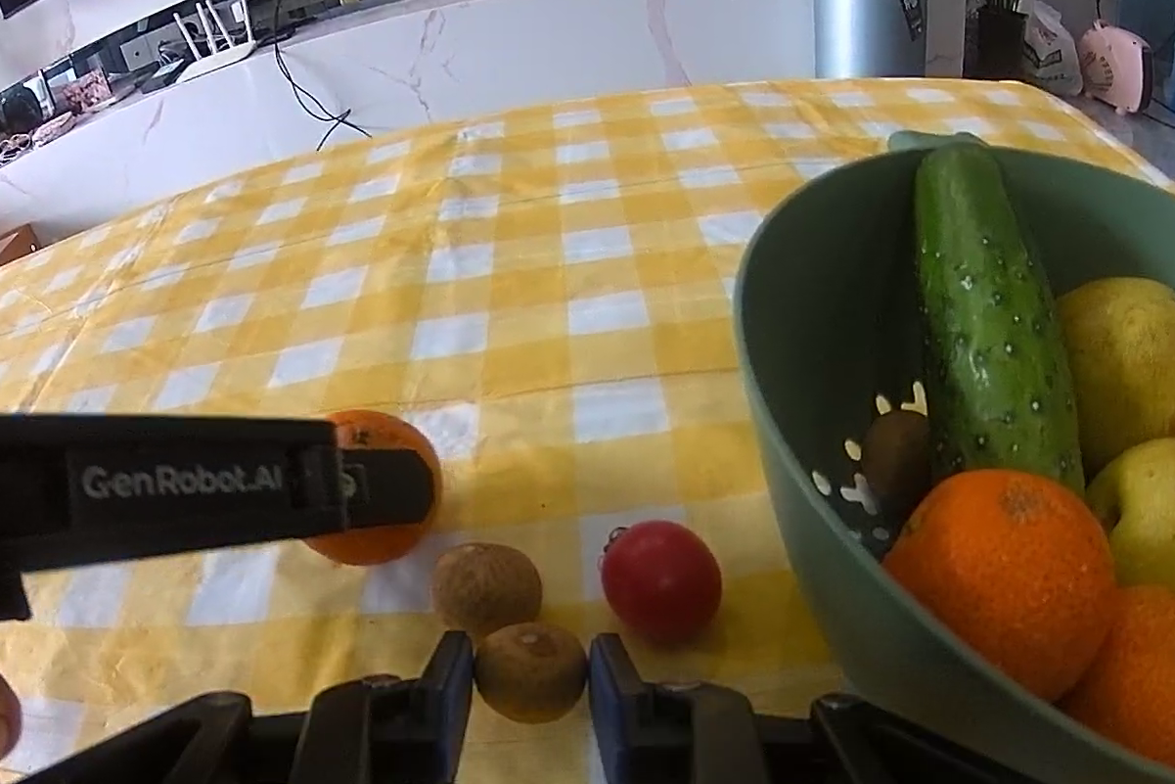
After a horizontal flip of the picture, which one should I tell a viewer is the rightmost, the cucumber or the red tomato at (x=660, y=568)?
The red tomato
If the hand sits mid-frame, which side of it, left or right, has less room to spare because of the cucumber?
Right
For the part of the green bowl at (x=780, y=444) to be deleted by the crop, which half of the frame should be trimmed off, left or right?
Right
